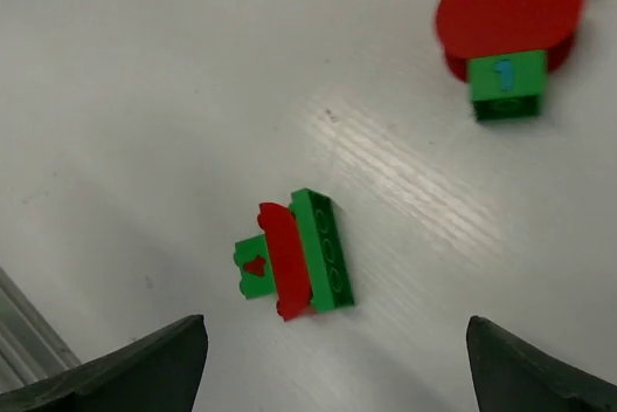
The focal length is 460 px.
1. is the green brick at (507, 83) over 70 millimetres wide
No
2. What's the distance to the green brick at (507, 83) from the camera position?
19.8 centimetres
